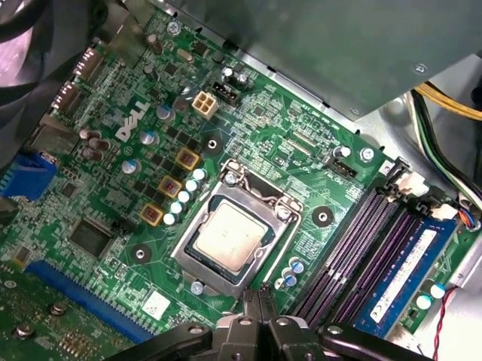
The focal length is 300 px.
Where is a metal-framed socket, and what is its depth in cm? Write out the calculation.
Position in the image: (193, 263)
Opposite edges: (203, 286), (269, 182)
Apparent size = √((269 - 203)² + (286 - 182)²) = 123 px
Actual size ≈ 7.0 cm
Depth = focal length × actual size / apparent size = 300 × 7.0 / 123 = 17.1 cm
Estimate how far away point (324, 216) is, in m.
0.17
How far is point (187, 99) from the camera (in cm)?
17.0
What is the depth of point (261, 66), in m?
0.18
